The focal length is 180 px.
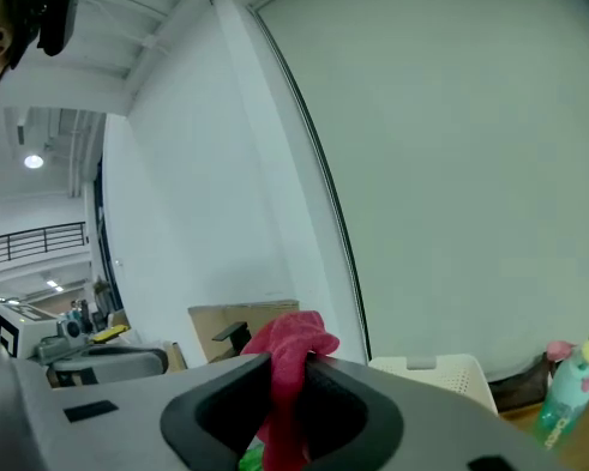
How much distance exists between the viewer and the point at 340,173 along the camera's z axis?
59.0 cm

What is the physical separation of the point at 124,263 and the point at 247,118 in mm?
1711

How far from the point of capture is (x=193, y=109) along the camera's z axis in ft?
2.216

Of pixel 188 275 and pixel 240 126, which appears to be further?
pixel 188 275

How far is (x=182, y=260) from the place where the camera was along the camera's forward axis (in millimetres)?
738

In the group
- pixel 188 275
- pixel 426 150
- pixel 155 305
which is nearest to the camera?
pixel 426 150

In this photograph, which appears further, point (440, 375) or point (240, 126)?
point (240, 126)

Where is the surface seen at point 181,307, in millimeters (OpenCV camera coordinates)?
(-582, 357, 781)

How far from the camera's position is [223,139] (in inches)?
23.15

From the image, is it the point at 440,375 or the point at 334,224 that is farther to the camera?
the point at 334,224

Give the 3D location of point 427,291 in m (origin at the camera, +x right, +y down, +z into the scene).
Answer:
(0.420, 0.165, 0.476)

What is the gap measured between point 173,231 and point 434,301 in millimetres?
1089

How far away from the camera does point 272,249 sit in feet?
1.668

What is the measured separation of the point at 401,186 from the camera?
50.9 cm

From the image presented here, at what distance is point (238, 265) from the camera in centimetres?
57.6

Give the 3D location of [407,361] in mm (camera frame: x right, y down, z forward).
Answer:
(277, 293, 330)

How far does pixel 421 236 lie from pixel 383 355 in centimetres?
43.7

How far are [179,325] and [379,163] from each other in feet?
3.938

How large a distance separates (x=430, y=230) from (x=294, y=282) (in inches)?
16.98

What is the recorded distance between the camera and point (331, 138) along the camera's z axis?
1.953ft

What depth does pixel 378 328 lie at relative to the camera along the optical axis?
1.779ft

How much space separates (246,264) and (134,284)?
4.426 feet

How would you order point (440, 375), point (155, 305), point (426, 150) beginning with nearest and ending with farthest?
point (440, 375) → point (426, 150) → point (155, 305)
